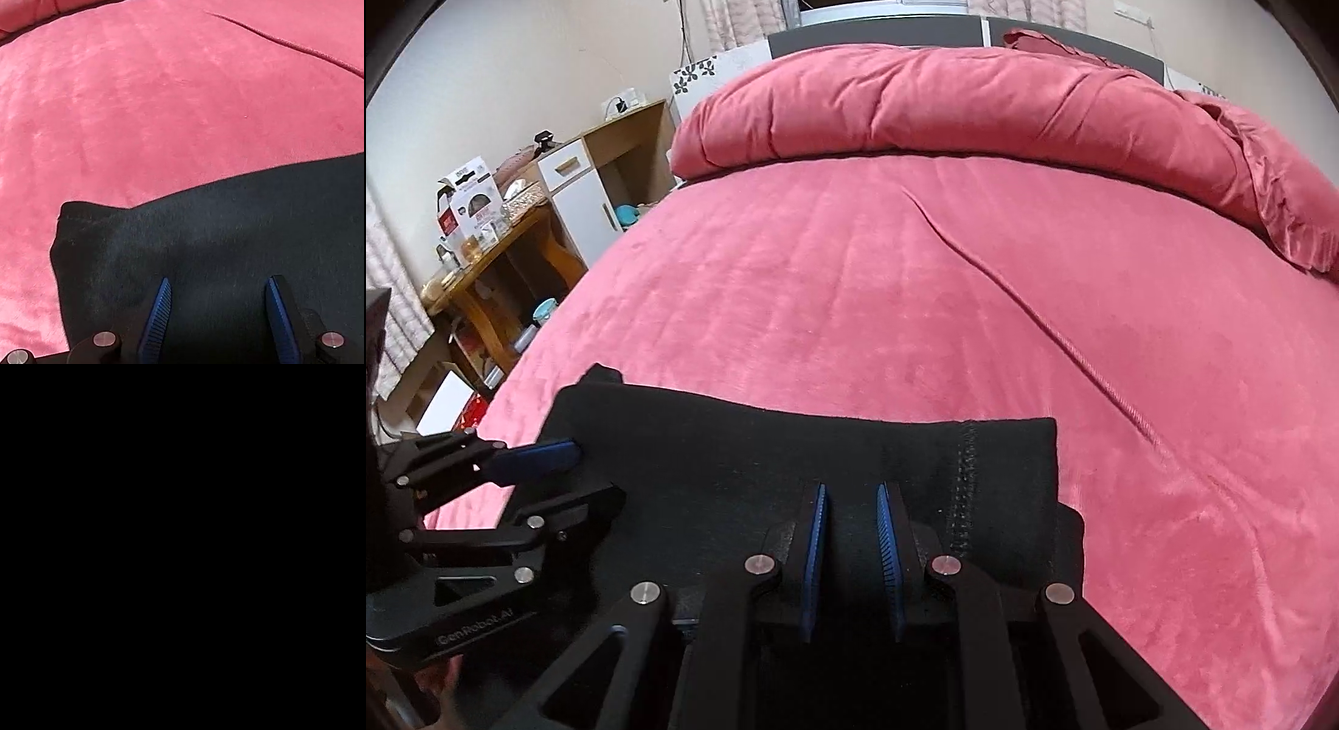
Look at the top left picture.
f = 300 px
1. Between the black pants near [273, 224] and the pink bed near [176, 84], how much farther out is the latter (centimetres)?
15.2 cm
2. does the spot at [156, 257] exceed 28 cm in distance from the camera
Answer yes or no.
no
3. From the camera's point of view, is the spot at [182, 327] more than 8 cm away? Answer yes or no.
yes
